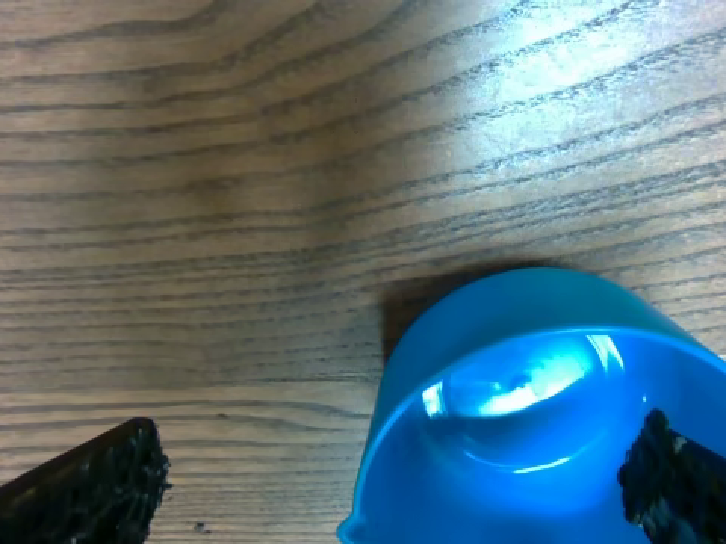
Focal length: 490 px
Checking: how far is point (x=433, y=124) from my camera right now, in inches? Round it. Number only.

5

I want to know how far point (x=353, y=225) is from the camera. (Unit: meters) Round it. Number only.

0.13

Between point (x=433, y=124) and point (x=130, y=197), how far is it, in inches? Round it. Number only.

3

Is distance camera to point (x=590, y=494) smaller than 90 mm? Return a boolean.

False

